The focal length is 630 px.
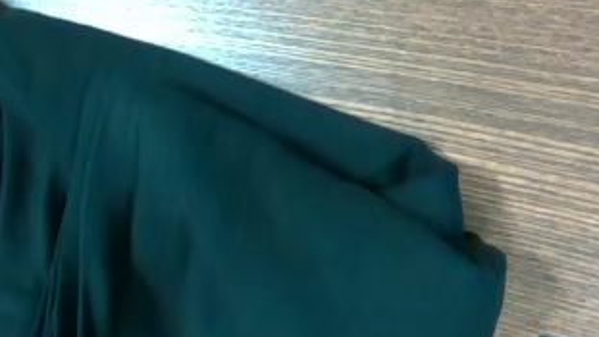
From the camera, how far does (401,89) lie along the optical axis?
24.9cm

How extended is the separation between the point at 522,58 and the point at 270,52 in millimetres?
99

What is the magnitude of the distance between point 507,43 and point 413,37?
0.04 m

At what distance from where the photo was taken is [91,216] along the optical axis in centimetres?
26.3

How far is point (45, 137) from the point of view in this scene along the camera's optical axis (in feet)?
0.92

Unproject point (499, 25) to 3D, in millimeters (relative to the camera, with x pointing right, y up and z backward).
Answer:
(75, 54, -240)

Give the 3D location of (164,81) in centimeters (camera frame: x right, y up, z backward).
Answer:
(-5.9, 3.8, -26.7)

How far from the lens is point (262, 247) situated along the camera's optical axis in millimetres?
247

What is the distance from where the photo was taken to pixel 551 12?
0.770 feet

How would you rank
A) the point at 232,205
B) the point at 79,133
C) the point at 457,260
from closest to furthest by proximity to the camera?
the point at 457,260
the point at 232,205
the point at 79,133

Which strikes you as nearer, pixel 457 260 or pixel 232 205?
pixel 457 260

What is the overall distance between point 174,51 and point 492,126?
0.14 metres

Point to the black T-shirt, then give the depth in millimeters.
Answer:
(208, 293), 255 millimeters

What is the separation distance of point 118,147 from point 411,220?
126 mm

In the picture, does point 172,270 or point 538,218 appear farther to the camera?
point 172,270

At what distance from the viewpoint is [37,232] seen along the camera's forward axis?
277mm

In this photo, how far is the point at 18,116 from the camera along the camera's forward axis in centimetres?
28.4

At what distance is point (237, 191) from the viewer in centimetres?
25.0
